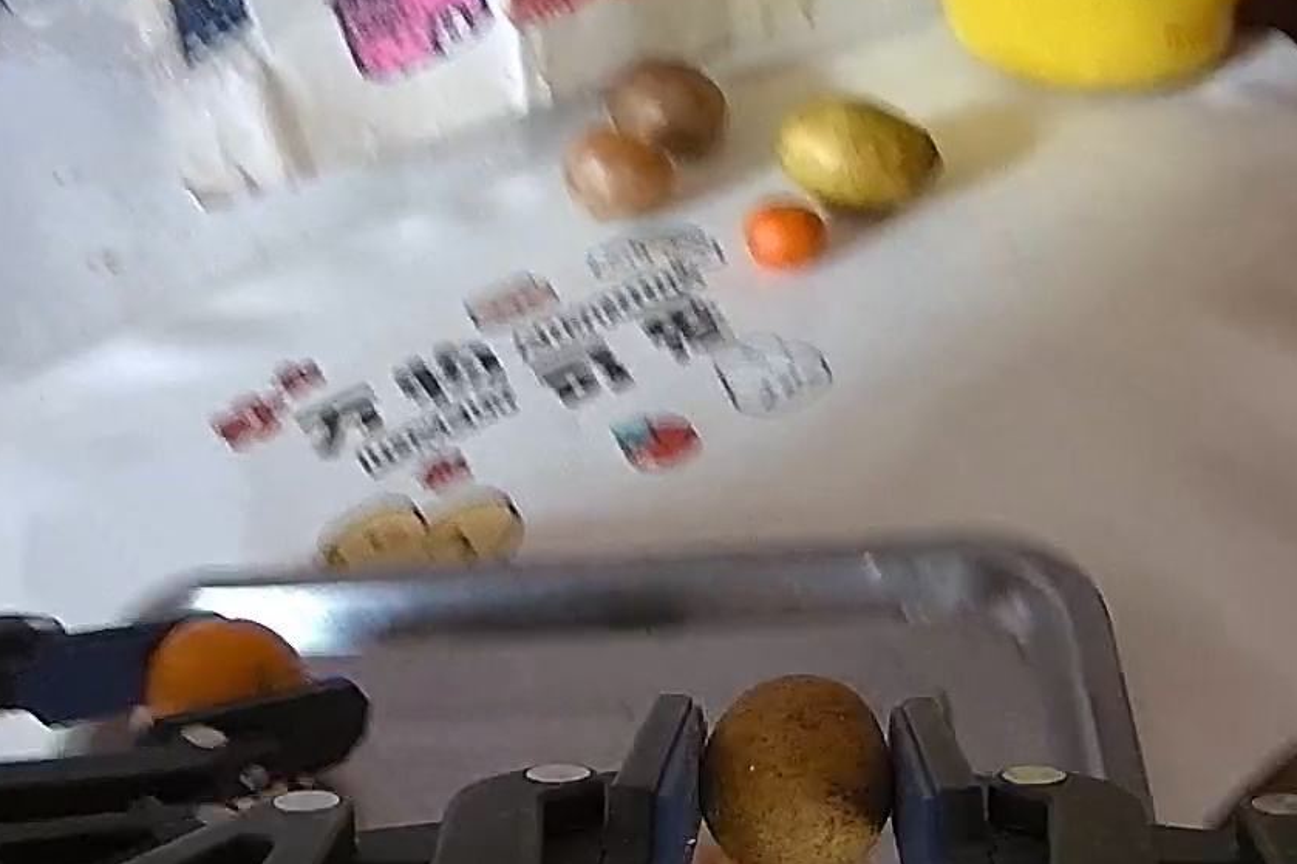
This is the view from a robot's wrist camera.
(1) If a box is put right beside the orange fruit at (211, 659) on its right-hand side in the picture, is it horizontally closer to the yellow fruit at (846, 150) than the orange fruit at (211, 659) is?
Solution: yes
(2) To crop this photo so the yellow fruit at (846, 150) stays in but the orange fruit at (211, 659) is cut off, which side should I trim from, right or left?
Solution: left
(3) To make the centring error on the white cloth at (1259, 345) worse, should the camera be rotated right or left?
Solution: left
